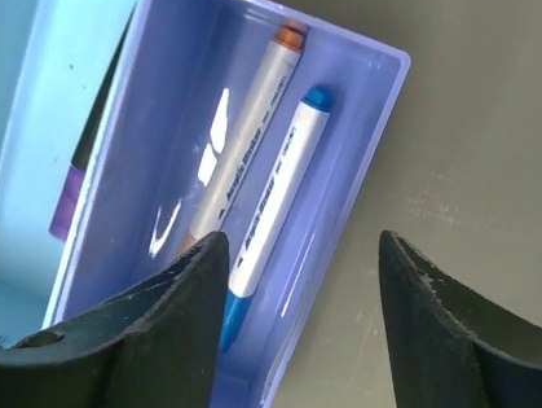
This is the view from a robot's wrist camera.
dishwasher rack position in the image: Not found.
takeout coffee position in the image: Takeout coffee not found.
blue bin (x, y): 5,92
